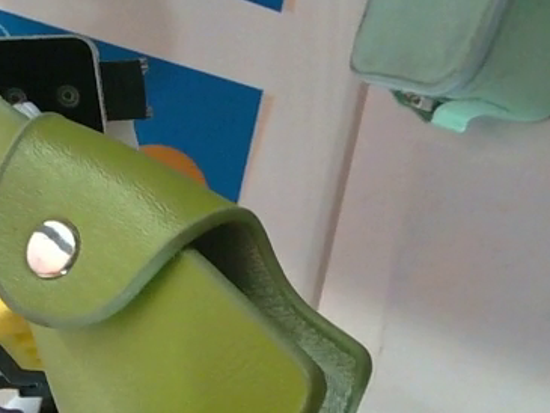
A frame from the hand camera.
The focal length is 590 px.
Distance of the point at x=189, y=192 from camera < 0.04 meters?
no
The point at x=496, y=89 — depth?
Its depth is about 0.409 meters.
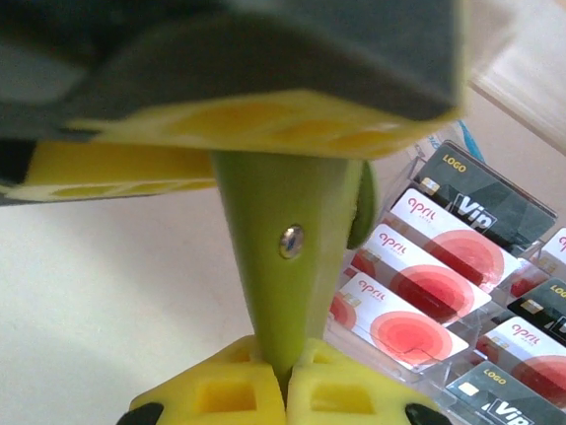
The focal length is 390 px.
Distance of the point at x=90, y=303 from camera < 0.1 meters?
no
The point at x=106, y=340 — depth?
Its depth is about 0.225 meters.
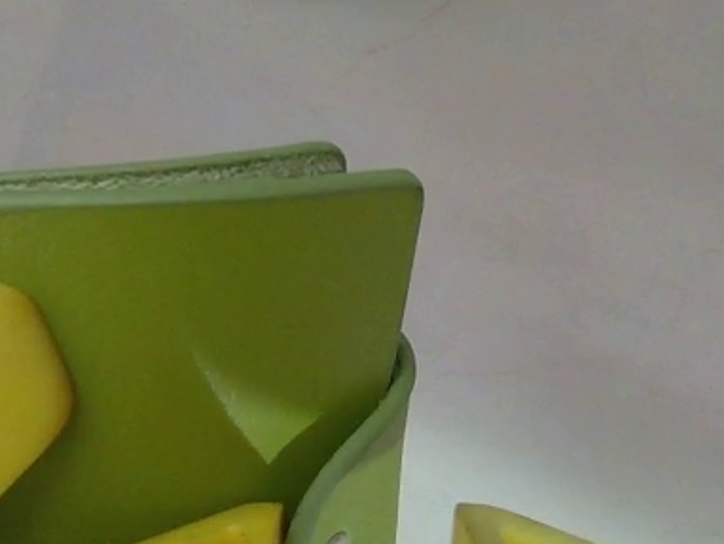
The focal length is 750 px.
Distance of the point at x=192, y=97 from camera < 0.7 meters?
yes
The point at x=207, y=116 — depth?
Its depth is about 0.385 meters.
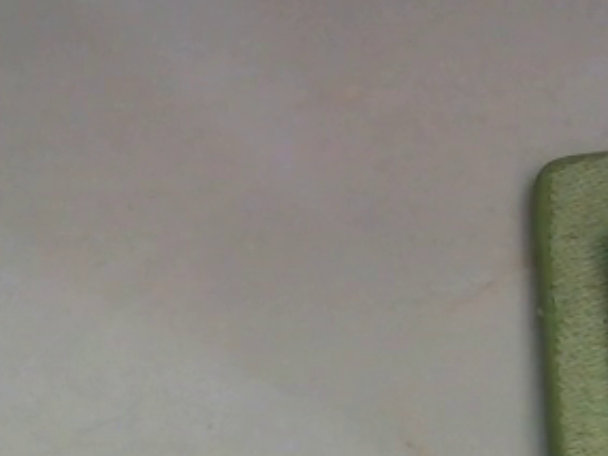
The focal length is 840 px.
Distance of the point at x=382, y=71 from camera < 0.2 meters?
yes
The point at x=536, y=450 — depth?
Its depth is about 0.095 meters.
